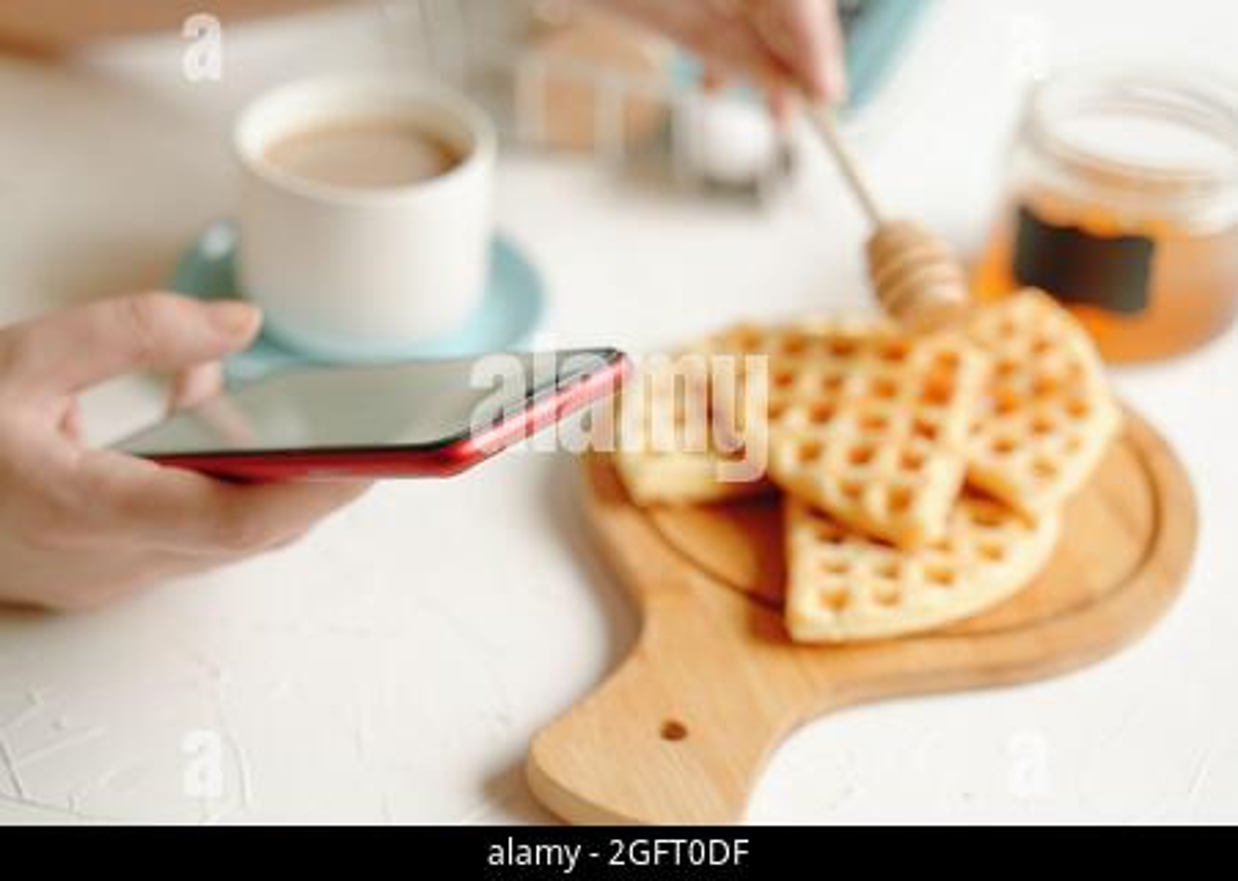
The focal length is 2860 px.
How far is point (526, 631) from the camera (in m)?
0.897
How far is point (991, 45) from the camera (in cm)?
123.9
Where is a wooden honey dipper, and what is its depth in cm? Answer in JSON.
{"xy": [900, 251], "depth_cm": 96.6}
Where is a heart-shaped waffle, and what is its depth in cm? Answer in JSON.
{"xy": [867, 422], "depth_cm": 94.3}
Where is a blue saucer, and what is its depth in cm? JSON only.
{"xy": [471, 340], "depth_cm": 101.4}
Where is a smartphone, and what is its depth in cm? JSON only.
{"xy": [381, 417], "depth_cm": 83.9}
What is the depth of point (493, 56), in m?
1.156
